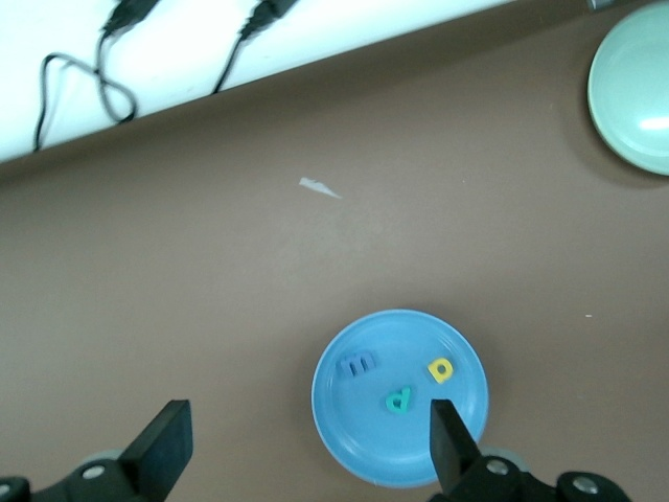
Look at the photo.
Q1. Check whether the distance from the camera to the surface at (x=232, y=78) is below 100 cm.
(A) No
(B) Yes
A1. B

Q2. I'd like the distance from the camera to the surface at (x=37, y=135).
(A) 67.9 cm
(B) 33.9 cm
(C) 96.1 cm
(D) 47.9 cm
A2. D

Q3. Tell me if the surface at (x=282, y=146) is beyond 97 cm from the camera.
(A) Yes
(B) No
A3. B

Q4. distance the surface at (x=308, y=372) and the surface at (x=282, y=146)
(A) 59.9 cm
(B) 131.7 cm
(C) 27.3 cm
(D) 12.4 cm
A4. C

